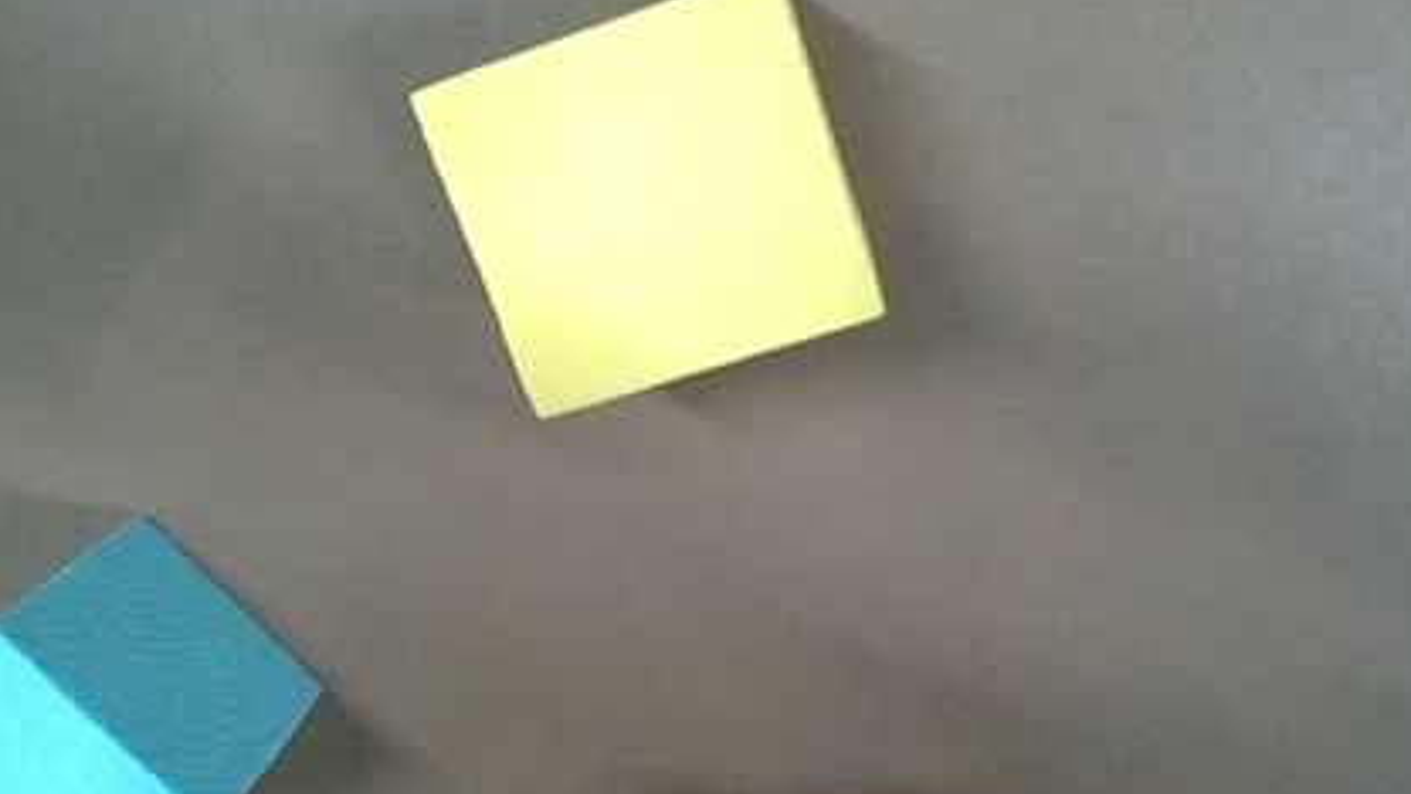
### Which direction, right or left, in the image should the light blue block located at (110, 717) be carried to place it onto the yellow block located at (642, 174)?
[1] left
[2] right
[2] right

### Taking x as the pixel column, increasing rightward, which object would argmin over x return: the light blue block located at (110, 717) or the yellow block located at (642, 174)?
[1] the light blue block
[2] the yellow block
[1] the light blue block

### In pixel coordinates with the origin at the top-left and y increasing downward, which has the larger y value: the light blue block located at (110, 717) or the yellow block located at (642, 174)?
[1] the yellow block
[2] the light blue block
[2] the light blue block

